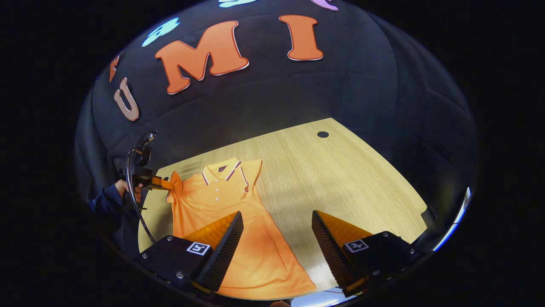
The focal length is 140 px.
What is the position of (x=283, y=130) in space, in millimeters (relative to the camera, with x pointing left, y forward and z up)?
(-52, 671, 149)

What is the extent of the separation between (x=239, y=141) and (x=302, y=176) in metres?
0.388

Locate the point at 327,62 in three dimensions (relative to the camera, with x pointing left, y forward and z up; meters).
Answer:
(-0.227, 0.409, 0.452)

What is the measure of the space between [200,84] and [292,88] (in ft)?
1.226

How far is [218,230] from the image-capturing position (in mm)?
98

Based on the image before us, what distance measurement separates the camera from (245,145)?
0.629 m

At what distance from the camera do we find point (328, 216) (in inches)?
4.72

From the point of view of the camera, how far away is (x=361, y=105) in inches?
22.10

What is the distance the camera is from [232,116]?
548 millimetres

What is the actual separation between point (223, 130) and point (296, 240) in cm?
56.4

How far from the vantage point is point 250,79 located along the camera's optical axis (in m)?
0.436

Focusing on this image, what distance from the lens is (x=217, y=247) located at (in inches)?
2.88

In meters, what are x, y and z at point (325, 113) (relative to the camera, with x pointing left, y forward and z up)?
(-0.268, 0.633, 0.255)

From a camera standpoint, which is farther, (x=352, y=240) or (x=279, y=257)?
(x=279, y=257)

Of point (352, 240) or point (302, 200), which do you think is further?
point (302, 200)

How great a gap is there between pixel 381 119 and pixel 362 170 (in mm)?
479

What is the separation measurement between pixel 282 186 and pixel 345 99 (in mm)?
584

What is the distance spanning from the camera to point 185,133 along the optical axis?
54.2cm

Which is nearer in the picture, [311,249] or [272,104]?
[311,249]

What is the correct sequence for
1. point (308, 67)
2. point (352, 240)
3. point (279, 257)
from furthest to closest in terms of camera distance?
1. point (308, 67)
2. point (279, 257)
3. point (352, 240)

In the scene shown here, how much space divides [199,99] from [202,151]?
0.309 metres

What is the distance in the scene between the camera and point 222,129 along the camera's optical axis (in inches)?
23.06

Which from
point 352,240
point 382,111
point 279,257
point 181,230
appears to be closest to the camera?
point 352,240
